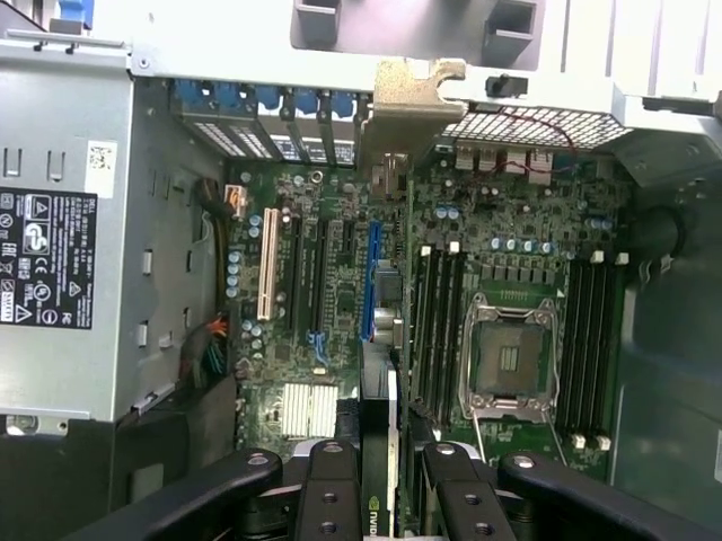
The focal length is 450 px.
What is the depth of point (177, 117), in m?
0.249
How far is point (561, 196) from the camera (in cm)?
35.6
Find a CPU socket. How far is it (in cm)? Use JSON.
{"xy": [508, 378], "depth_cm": 35.8}
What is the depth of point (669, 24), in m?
0.375
